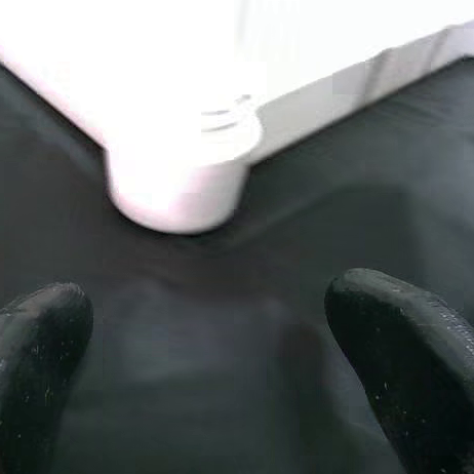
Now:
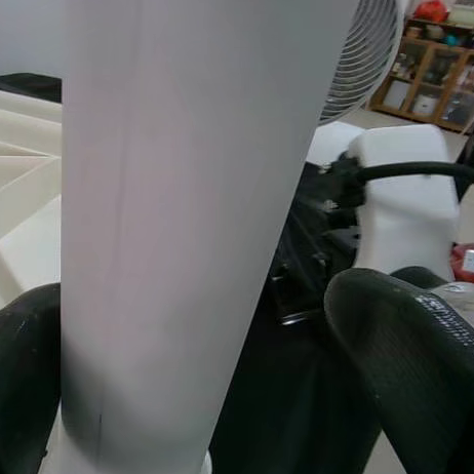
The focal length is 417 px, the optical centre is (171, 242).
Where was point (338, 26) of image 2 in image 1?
out of view
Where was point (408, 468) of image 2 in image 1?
on the gripper
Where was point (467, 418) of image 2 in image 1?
on the gripper
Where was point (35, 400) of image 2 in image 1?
on the gripper
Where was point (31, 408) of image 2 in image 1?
on the gripper
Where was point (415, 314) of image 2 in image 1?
on the gripper
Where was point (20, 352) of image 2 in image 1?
on the gripper
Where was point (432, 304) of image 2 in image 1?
on the gripper
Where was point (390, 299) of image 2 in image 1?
on the gripper
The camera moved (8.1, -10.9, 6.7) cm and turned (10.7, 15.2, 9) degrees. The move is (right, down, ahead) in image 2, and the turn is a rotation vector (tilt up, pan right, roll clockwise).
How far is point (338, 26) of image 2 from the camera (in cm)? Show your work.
In image 1: out of view, so can't triangulate
Estimated depth ≈ 5.2 cm
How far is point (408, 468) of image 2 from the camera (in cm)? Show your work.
In image 1: it moves with the camera, so can't triangulate
Estimated depth ≈ 6.9 cm
